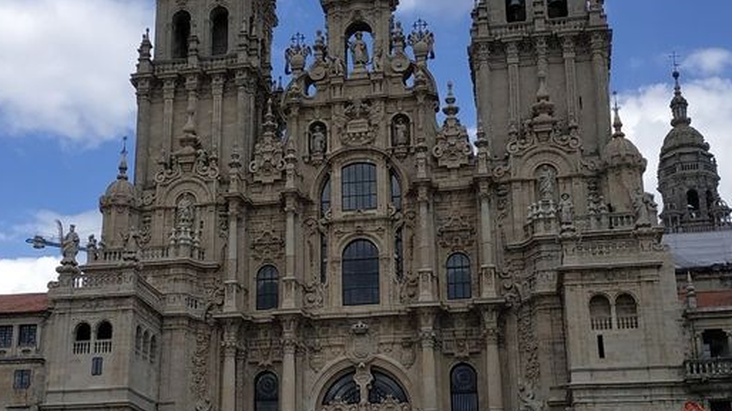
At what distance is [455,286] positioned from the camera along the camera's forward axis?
5555 centimetres

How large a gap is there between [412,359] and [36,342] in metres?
17.3

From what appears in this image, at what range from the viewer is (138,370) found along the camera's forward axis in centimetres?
5100

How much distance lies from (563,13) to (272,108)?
16020 mm

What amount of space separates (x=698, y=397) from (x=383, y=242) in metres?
16.5

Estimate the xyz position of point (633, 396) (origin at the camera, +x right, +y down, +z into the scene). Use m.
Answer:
(10.32, 7.38, 46.29)

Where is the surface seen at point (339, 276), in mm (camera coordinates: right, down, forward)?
(-1258, 3375, 56160)

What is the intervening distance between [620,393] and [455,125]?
16715 mm

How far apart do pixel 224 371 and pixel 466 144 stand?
1575 cm

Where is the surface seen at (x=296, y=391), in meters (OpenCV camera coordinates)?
(-3.15, 8.49, 53.86)

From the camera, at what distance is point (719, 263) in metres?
68.9

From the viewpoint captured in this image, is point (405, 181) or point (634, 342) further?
point (405, 181)

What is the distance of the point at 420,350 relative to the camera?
53521 mm

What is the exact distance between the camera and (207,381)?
54205 millimetres

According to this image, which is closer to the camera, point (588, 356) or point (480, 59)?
point (588, 356)

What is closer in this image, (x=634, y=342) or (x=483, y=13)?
(x=634, y=342)

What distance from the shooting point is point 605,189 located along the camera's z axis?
54.7 m

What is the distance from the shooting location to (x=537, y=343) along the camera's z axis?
5179cm

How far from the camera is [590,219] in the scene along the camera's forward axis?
52.3 metres

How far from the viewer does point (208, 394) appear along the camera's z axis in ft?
177

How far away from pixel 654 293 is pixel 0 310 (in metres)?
29.5
